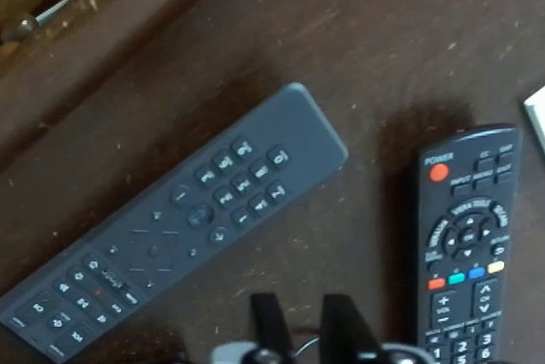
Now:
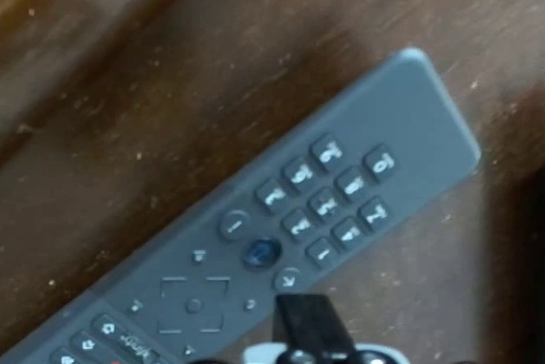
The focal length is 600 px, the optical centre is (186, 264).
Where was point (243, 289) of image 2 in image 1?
[187, 241]
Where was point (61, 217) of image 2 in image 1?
[64, 187]
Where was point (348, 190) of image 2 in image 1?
[257, 174]
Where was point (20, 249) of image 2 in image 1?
[35, 208]
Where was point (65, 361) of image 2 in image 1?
[62, 287]
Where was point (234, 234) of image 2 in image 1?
[181, 201]
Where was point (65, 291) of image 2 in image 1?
[63, 240]
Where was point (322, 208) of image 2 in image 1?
[241, 186]
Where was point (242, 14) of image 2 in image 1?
[190, 54]
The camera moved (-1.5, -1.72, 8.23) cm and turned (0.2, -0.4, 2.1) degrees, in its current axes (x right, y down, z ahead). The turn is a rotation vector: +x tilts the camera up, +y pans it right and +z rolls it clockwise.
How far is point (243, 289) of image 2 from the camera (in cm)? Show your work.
Match in image 1: (187, 241)
Lens distortion: small
With the camera's turn undone = (187, 241) rotated by (-0.2, 0.4, -2.1) degrees = (190, 243)
Shift in x = 190 − 243 = -53 px
Pixels from centre = 190 − 186 = 4 px
Depth = (focal length × move right − pixels from centre × move ahead) ÷ shift = (600 × (-1.5) − 4 × 8.23) ÷ (-53) = (-900 − 32.92) ÷ (-53) = -932.92 ÷ (-53) = 17.6 cm
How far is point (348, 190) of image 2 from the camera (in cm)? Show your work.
Match in image 1: (257, 174)
Lens distortion: small
With the camera's turn undone = (257, 174) rotated by (-0.2, 0.4, -2.1) degrees = (258, 173)
Shift in x = 258 − 348 = -90 px
Pixels from centre = 258 − 186 = 72 px
Depth = (focal length × move right − pixels from centre × move ahead) ÷ shift = (600 × (-1.5) − 72 × 8.23) ÷ (-90) = (-900 − 592.56) ÷ (-90) = -1492.56 ÷ (-90) = 16.6 cm
